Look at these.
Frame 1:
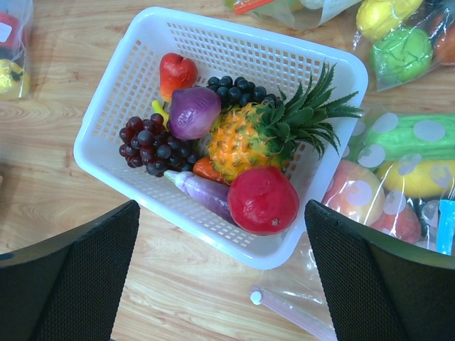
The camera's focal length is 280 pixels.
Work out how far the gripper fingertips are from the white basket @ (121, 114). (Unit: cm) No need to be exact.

The white basket @ (121, 114) sits 35 centimeters from the gripper's fingertips.

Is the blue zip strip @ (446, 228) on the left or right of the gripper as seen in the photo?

The blue zip strip @ (446, 228) is positioned to the gripper's right.

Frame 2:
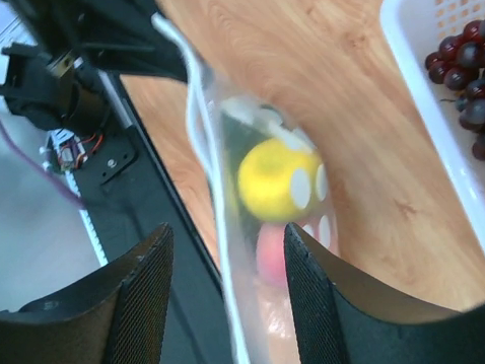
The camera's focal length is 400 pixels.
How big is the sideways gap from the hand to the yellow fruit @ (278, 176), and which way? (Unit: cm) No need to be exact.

Centering the tool tip on the yellow fruit @ (278, 176) calls for a sideways translation of 4 centimeters to the right.

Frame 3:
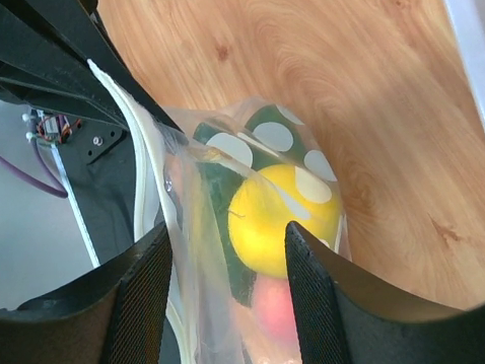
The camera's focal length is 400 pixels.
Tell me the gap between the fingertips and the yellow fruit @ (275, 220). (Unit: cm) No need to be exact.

The Euclidean distance from the gripper fingertips to the yellow fruit @ (275, 220) is 8 centimeters.

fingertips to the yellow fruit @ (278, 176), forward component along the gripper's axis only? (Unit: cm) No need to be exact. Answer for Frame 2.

Projected onto the approach axis, the distance from the fingertips to the yellow fruit @ (278, 176) comes to 11 centimeters.

